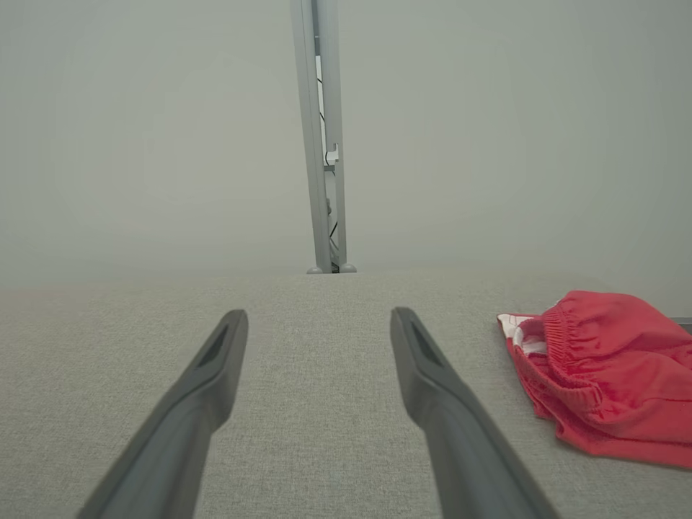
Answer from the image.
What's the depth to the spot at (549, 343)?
0.295 metres.
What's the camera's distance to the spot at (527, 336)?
0.326 metres.
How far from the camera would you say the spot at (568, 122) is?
0.699 metres.
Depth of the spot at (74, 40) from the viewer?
0.613 metres.
